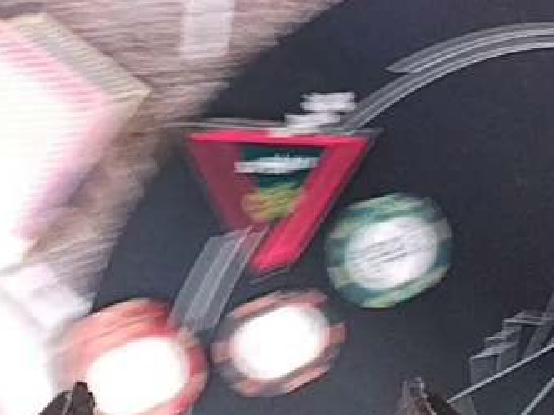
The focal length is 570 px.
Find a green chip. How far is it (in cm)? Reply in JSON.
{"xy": [391, 242], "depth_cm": 21.9}
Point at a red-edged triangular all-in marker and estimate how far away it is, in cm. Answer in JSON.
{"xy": [272, 180], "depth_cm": 23.2}
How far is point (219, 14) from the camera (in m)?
0.255
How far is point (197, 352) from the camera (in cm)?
21.9
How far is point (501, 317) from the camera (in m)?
0.221
